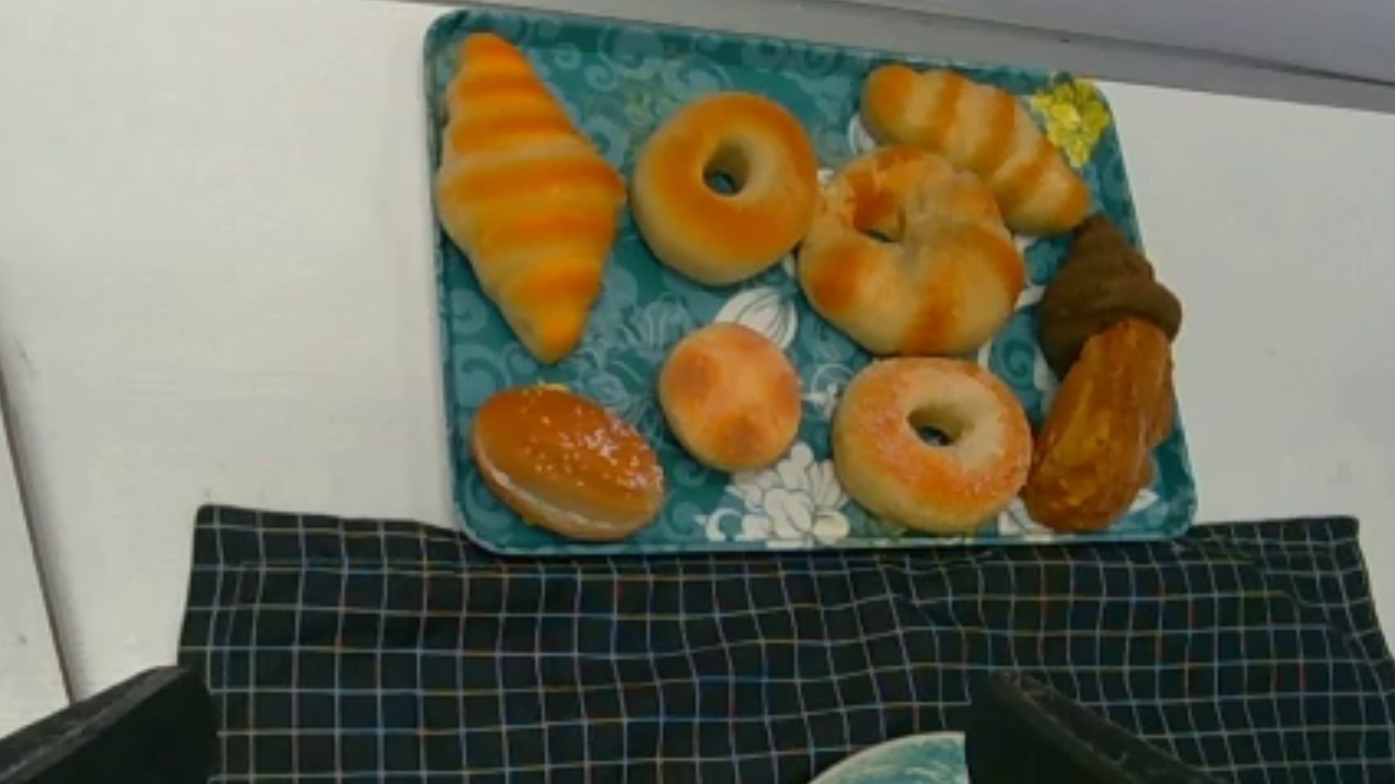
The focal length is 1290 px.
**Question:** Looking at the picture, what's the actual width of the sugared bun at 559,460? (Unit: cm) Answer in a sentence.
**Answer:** The physical width of the sugared bun at 559,460 comes out to 5.5 centimeters.

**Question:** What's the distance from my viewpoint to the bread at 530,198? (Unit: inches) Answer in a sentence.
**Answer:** The bread at 530,198 appears at a camera distance of 21.4 inches.

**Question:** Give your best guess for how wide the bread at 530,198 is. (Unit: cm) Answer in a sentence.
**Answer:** The bread at 530,198 has a width of 7.3 centimeters.

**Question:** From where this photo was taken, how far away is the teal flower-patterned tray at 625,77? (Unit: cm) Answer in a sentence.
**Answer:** The teal flower-patterned tray at 625,77 has a depth from the camera of 62.5 centimeters.

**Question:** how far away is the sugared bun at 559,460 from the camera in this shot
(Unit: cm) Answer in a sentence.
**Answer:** From the viewpoint of this photo, the sugared bun at 559,460 is 51.8 centimeters away.

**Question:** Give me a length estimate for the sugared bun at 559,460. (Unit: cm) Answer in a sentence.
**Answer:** The estimate for the length of the sugared bun at 559,460 is 8.4 centimeters.

